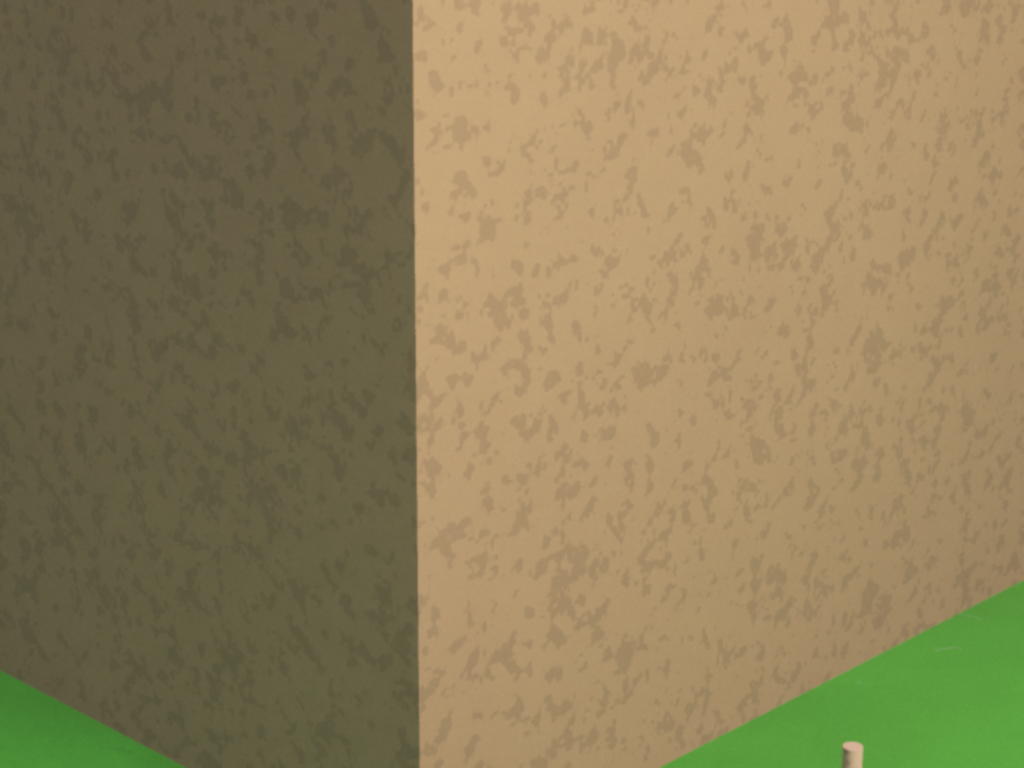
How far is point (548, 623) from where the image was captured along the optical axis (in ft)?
1.191

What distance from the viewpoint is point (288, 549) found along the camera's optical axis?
0.359 m

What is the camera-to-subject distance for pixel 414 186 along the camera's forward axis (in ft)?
1.043

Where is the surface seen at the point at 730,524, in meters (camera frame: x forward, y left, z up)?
(0.397, -0.042, -0.027)

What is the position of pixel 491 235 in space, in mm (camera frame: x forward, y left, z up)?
(333, 3, 24)

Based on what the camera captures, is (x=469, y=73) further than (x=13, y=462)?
No

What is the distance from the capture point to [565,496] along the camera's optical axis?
0.359 m

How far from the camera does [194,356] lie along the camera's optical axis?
0.367 meters

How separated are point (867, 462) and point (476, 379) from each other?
122 mm

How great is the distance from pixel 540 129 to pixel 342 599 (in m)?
0.086

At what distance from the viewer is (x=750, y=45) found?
372mm

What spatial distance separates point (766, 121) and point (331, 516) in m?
0.109

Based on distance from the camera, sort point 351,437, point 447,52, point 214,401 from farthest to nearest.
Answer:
point 214,401, point 351,437, point 447,52

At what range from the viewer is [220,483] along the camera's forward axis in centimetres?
36.9

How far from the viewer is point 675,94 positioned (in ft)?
1.178

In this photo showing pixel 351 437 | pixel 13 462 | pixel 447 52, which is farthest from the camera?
pixel 13 462

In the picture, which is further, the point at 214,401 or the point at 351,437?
the point at 214,401

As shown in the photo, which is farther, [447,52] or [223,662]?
[223,662]

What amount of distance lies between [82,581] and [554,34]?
0.151m

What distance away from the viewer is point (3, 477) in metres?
0.420

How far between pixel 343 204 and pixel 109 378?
0.079m

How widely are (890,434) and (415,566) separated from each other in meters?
0.137

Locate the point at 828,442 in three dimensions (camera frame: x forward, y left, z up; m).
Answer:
(0.416, -0.064, -0.012)
